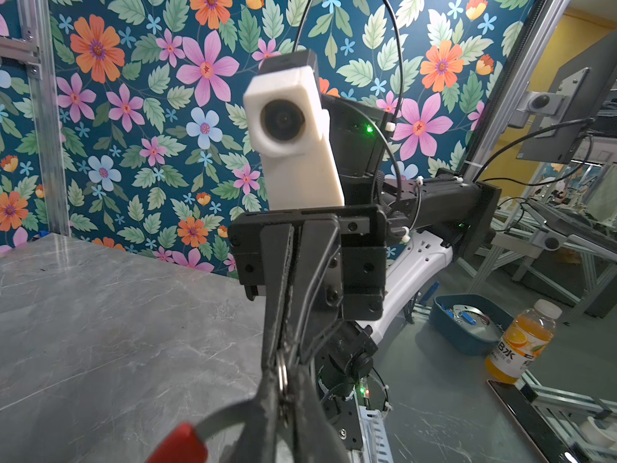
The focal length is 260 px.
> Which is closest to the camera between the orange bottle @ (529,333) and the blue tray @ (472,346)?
The orange bottle.
